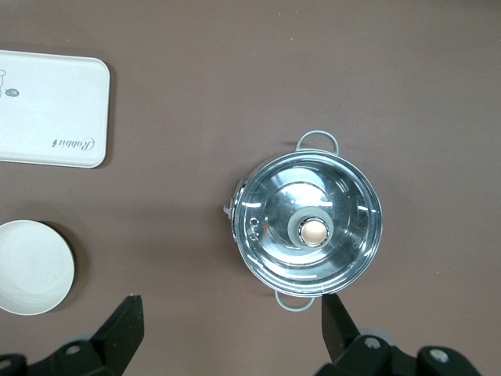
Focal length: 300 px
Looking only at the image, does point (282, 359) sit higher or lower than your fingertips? lower
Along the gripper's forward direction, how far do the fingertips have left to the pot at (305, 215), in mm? 290 mm
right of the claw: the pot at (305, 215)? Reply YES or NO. YES
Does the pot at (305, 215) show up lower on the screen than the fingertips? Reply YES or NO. NO
